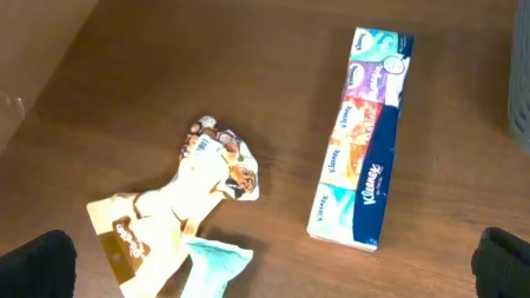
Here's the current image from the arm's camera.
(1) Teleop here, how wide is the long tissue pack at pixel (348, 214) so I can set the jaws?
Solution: 3 in
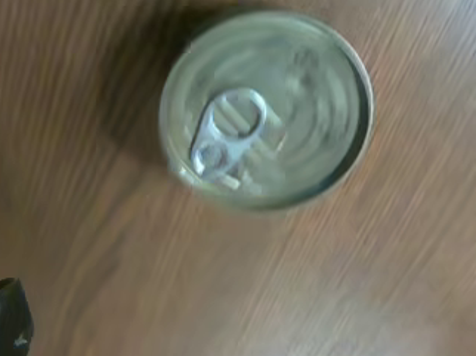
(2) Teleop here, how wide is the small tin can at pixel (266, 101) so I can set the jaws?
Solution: 3 in
